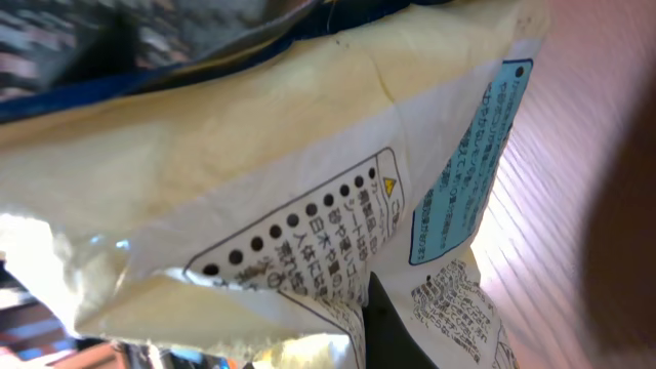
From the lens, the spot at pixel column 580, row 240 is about 6.6 in away.
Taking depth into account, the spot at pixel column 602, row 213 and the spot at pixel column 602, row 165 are 0.9 in apart.
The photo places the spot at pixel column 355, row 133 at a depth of 2.9 in.
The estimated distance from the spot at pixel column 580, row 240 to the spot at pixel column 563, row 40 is 3.9 in.
